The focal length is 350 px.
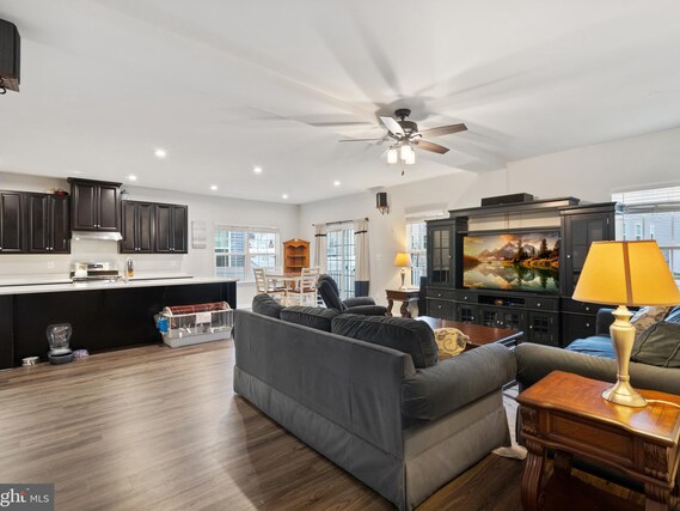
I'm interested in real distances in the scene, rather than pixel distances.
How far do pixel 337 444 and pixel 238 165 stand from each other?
181 inches

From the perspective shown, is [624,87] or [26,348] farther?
[26,348]

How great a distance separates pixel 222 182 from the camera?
6.86m

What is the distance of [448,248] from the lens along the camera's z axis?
554 centimetres

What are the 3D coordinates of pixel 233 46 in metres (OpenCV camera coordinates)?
(-0.71, -1.40, 2.37)

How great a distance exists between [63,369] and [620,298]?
5.36 m

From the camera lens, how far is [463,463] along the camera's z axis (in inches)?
80.4

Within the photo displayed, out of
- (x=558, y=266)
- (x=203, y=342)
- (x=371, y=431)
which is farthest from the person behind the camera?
(x=203, y=342)

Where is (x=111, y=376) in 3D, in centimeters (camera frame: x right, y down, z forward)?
(-250, 133, 395)

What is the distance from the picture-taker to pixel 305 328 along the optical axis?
7.92 feet

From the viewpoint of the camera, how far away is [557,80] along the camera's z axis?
2.77m

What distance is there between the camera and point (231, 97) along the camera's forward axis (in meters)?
3.03

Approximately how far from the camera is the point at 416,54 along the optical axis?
8.01 ft

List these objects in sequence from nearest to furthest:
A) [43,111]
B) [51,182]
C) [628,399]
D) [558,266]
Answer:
1. [628,399]
2. [43,111]
3. [558,266]
4. [51,182]

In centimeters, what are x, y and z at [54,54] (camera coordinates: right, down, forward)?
(-197, -139, 251)

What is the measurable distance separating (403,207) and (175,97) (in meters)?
4.75

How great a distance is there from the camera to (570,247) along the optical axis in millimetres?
4244

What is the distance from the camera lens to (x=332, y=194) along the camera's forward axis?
8.17m

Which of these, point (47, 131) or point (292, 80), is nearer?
point (292, 80)

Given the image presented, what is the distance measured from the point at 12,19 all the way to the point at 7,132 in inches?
111

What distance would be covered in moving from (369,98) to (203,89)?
139 centimetres

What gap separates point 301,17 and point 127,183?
6.25 meters

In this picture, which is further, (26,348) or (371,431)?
(26,348)
